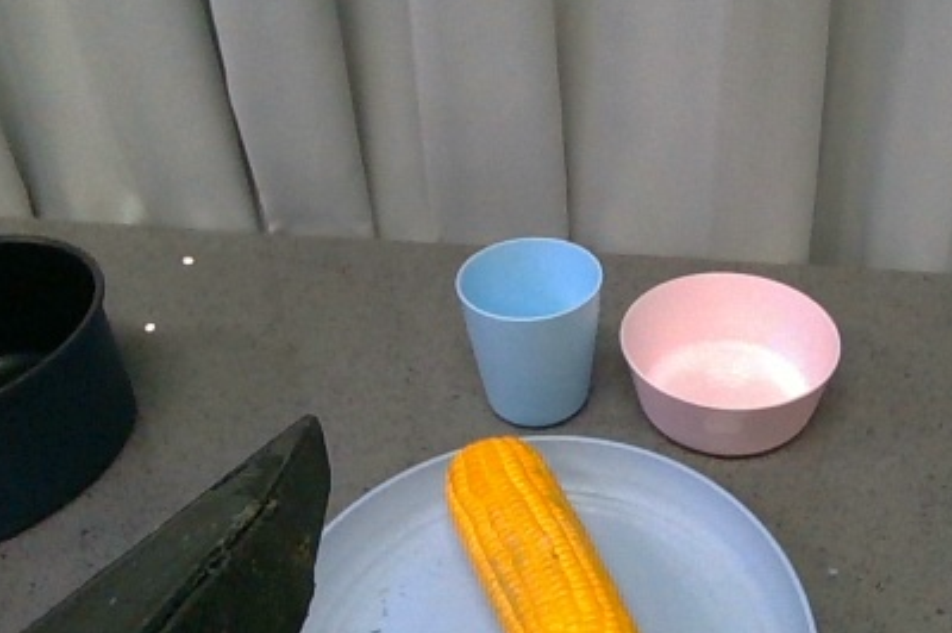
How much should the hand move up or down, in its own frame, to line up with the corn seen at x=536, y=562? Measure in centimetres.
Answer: down 23.7
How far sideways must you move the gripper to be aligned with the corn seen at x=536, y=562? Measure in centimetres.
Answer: left 4.2
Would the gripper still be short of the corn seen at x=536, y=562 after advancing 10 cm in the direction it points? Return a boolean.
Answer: True
